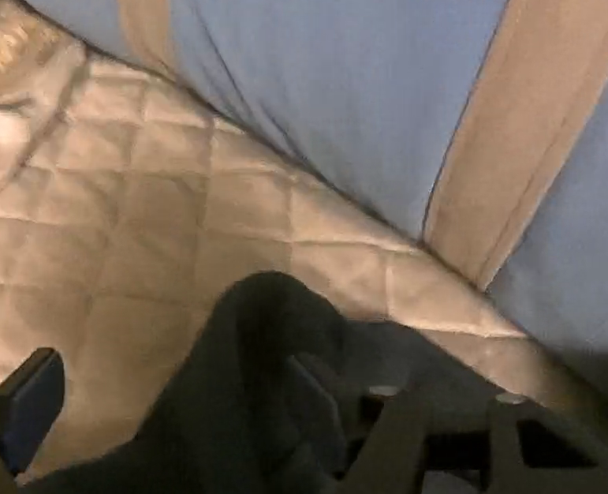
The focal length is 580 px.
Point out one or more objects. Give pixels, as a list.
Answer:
- dark garment (262, 398)

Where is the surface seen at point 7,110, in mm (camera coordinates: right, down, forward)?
(-183, -86, 325)

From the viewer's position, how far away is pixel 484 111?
0.627ft

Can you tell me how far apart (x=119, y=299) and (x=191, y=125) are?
123mm

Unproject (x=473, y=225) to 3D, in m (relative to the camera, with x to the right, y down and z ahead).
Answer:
(0.065, -0.008, 0.217)

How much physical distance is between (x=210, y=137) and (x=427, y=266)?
142 millimetres

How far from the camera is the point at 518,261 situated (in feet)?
0.688

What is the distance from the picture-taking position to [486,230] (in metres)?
0.214

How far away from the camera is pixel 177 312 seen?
0.844 ft

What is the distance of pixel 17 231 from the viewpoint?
0.910 feet

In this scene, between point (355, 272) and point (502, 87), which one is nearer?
point (502, 87)

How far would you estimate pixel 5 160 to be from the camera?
0.995 ft

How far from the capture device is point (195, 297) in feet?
0.863

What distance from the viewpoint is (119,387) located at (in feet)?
0.756

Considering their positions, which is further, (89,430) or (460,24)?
(89,430)

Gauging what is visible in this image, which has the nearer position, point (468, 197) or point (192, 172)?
point (468, 197)

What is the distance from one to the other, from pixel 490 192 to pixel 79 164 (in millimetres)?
223

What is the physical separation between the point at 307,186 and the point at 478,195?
117mm
